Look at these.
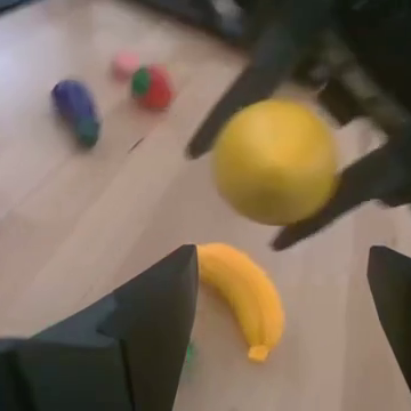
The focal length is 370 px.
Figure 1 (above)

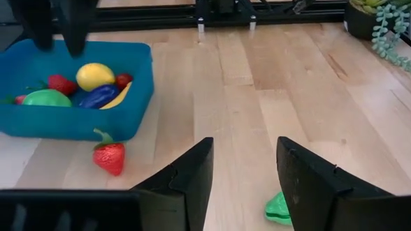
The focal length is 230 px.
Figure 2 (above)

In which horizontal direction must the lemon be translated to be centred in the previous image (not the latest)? Left.
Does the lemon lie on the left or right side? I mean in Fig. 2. Left.
